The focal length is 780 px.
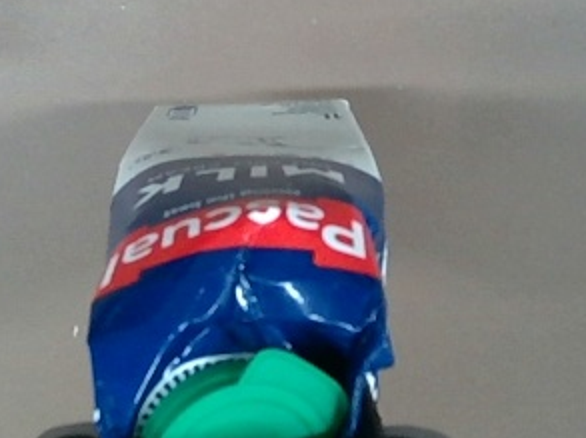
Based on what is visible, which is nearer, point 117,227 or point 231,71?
point 117,227

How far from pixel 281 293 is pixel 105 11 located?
28.3cm

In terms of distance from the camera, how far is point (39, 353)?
1.374 feet

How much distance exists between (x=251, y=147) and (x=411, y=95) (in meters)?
0.219

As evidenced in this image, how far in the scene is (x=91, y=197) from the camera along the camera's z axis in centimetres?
39.5

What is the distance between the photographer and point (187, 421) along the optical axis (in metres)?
0.118

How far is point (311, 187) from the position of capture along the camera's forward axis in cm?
15.3

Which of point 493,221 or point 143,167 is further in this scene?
point 493,221

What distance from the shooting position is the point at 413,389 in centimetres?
43.1

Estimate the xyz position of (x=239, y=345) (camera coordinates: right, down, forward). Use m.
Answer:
(-0.008, 0.019, 0.124)

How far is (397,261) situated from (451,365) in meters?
0.067

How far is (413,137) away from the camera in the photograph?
1.281ft

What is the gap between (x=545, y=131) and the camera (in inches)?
15.40

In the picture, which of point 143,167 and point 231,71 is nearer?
point 143,167

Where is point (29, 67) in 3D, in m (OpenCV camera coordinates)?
(-0.129, -0.075, 0.376)

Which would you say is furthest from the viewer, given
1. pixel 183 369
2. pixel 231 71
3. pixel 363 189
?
pixel 231 71

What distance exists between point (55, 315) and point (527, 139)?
10.25 inches

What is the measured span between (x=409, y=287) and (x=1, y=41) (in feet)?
0.790

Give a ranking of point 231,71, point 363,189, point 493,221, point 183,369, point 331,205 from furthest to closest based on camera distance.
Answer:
point 493,221
point 231,71
point 363,189
point 331,205
point 183,369

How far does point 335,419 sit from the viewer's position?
12.2 cm

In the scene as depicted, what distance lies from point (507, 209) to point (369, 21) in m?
0.121

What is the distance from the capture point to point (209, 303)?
0.124 metres

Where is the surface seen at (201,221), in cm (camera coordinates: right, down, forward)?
(-1.6, 0.0, 13.8)
